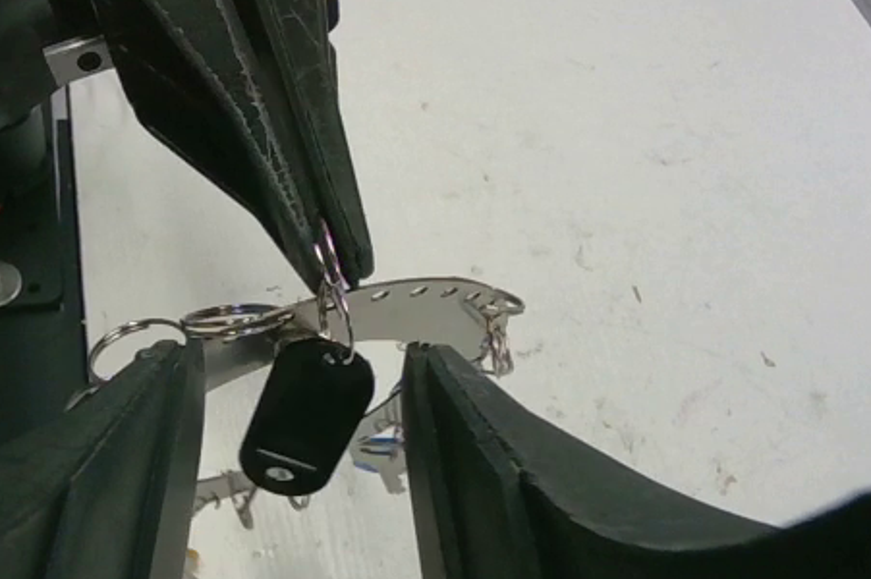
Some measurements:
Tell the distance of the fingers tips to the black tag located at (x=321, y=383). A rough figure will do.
Looks like 1 in.
